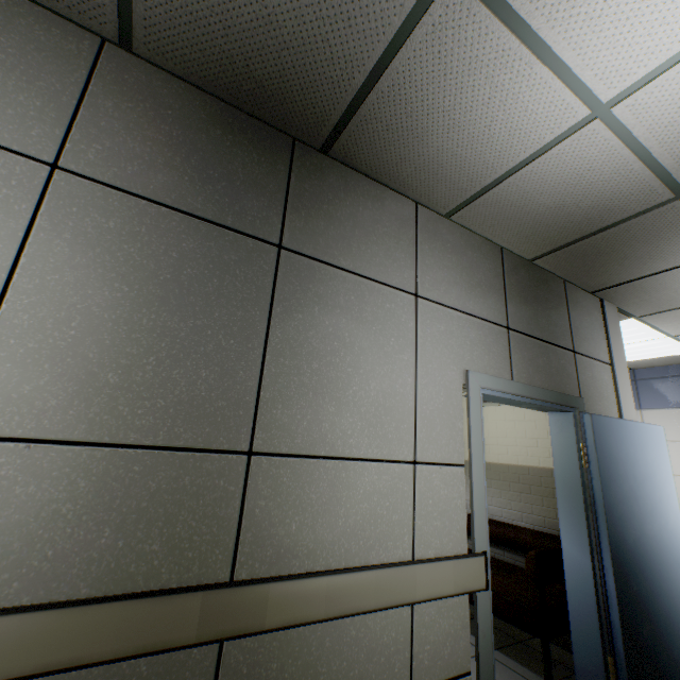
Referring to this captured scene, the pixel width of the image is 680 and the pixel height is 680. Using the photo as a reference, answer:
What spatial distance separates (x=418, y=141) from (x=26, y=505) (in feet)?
7.52

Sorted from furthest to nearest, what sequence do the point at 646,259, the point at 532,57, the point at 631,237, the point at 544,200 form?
the point at 646,259, the point at 631,237, the point at 544,200, the point at 532,57

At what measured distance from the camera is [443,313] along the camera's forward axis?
225 cm

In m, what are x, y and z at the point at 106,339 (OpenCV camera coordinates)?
(-0.87, 0.00, 1.27)

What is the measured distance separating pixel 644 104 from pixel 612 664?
3.35 meters

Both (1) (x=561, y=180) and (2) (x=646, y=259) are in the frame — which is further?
(2) (x=646, y=259)

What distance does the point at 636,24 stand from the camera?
1310 mm

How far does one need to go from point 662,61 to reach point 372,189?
4.52ft

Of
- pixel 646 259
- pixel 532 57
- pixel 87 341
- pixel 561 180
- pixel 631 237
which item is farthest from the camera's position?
pixel 646 259

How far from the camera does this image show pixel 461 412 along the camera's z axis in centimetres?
213

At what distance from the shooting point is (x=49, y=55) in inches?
54.6

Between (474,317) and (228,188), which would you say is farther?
(474,317)

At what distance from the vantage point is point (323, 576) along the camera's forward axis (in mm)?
1430

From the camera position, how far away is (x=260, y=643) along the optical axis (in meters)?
1.31

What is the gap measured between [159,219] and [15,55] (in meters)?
0.78

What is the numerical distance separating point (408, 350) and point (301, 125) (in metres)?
1.38

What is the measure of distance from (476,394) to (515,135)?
58.5 inches

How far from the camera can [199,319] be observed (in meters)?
1.46

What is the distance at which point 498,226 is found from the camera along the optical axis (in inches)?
99.0

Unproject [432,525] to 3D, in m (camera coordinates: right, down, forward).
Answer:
(0.50, 1.00, 1.83)

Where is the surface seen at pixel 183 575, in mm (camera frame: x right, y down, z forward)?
(-567, 851, 1229)

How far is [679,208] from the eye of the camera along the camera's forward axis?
7.24 ft

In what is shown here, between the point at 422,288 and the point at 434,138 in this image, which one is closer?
the point at 434,138
